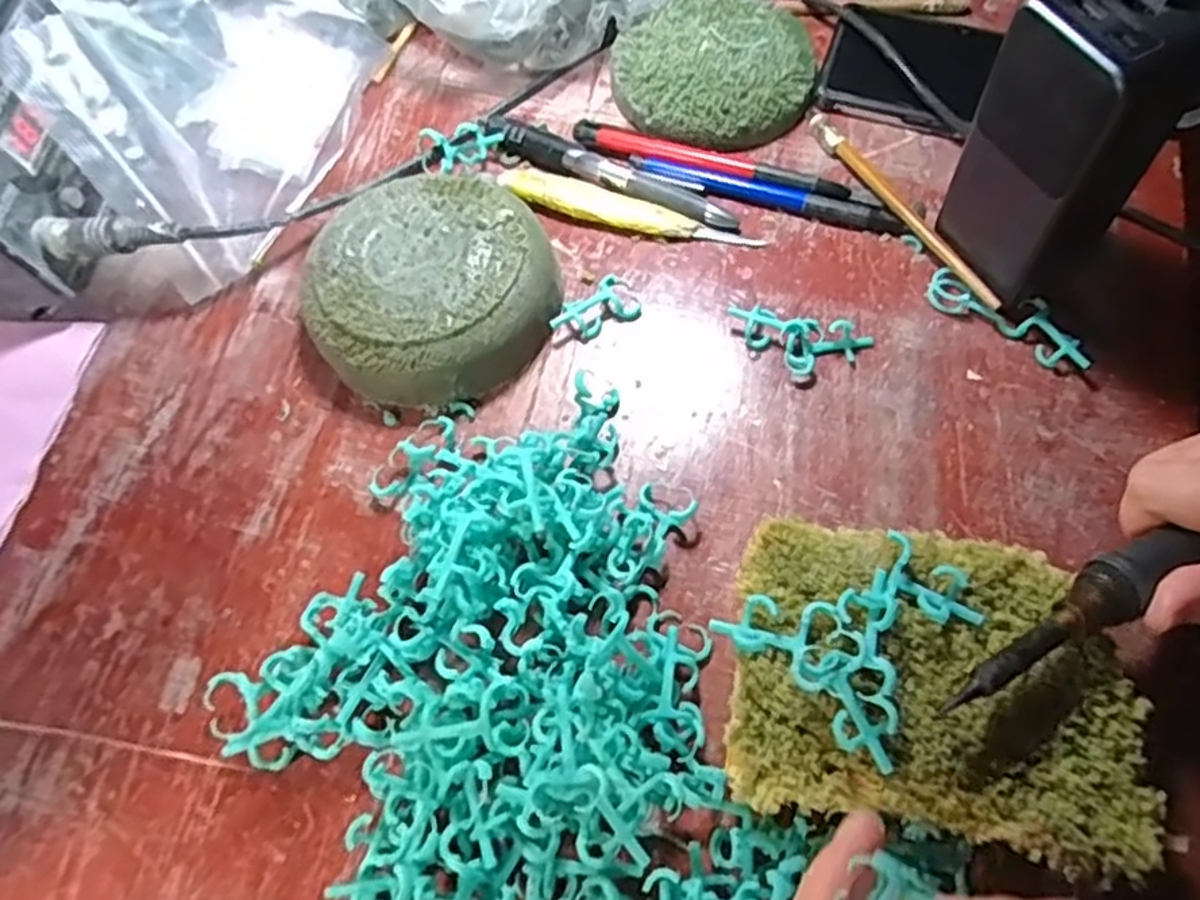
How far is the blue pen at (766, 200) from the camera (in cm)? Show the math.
Edges: (640, 171), (898, 225)
Physical size across the line of sight ≈ 13.0 cm
Apparent size = √((898 - 640)² + (225 - 171)²) = 264 px
Focal length ≈ 810 px
Distance from the camera = focal length × physical size / apparent size = 810 × 13.0 / 264 = 39.9 cm
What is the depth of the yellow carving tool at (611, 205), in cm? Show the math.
Edges: (500, 172), (752, 248)
Physical size across the line of sight ≈ 12.8 cm
Apparent size = √((752 - 500)² + (248 - 172)²) = 263 px
Distance from the camera = focal length × physical size / apparent size = 810 × 12.8 / 263 = 39.4 cm
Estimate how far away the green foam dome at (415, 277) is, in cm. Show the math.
Edges: (298, 291), (563, 291)
Physical size across the line of sight ≈ 11.6 cm
Apparent size = 563 - 298 = 265 px
Distance from the camera = focal length × physical size / apparent size = 810 × 11.6 / 265 = 35.5 cm
